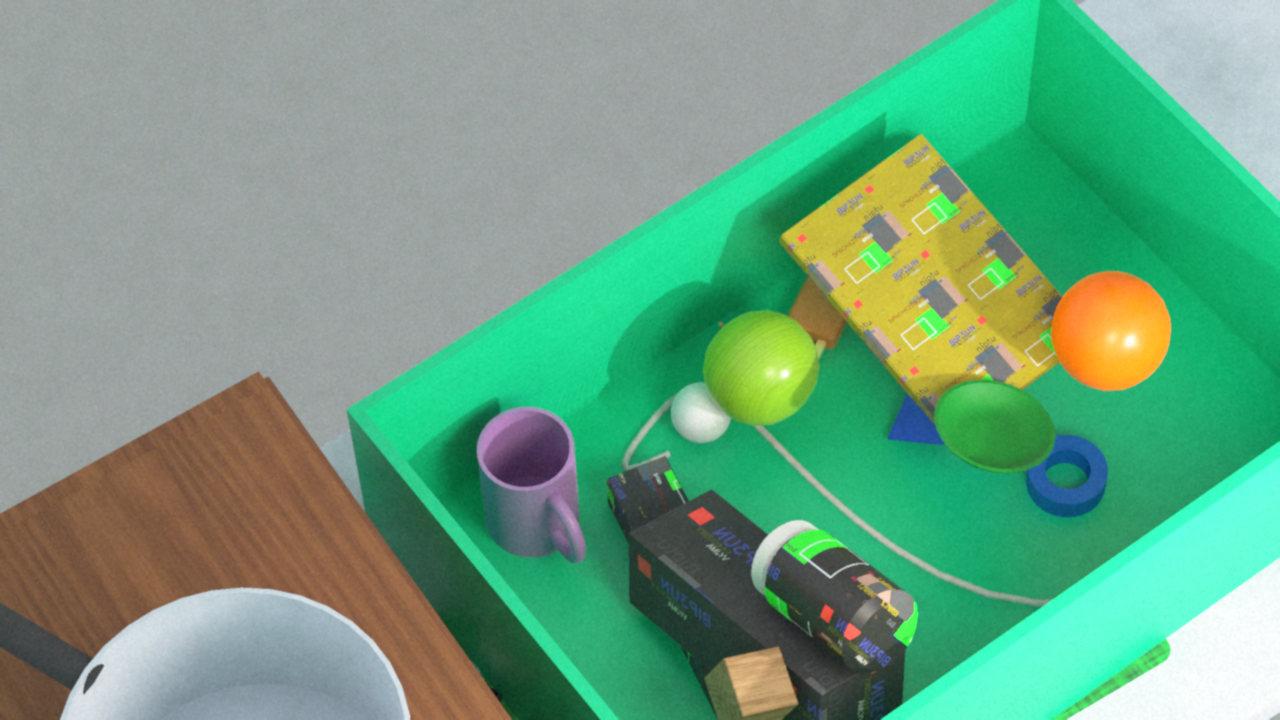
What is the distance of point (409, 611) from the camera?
2.114m

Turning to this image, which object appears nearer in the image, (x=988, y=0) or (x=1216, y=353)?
(x=1216, y=353)

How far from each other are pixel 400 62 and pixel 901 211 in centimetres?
141.2

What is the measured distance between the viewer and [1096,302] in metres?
2.321

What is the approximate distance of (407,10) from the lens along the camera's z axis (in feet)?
12.386

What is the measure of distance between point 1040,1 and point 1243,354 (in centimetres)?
29.3

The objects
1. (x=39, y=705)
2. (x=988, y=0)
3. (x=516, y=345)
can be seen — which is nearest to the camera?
(x=39, y=705)

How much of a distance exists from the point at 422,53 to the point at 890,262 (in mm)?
1428

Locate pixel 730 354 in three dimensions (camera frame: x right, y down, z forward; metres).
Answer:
(0.062, -0.004, 2.394)

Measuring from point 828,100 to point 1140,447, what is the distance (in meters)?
1.292

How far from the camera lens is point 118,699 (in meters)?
2.019

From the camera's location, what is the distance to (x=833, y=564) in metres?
2.226

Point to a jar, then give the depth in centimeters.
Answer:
(834, 596), 220.8 centimeters

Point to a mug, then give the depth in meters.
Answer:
[530,484], 2.453 meters

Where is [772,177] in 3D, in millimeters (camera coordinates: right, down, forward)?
(92, -127, 2421)

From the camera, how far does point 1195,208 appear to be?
2457 mm

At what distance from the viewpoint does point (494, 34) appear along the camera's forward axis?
12.321 feet

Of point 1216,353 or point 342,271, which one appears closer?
point 1216,353

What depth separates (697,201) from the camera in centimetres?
238.0
